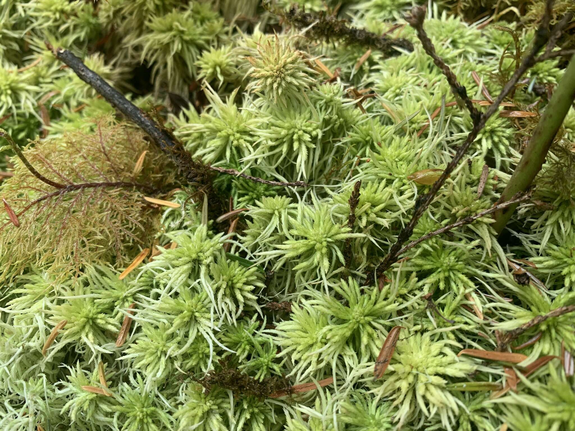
- Kindly provide the distance between the dark twig seen at (151,125) and the orange-brown pine needle seen at (53,336). (Unit: cm) Answer in JSON.
- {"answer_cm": 6.0}
- The lichen-covered branch seen at (342,31) and the orange-brown pine needle seen at (53,336): which of them is farther from the lens? Answer in JSON.
- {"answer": "lichen-covered branch"}
- In actual size, not how it looks in the picture, is the dried brown leaf seen at (303,388) or the dark twig seen at (151,125) bigger? Answer in JSON.
- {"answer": "dark twig"}
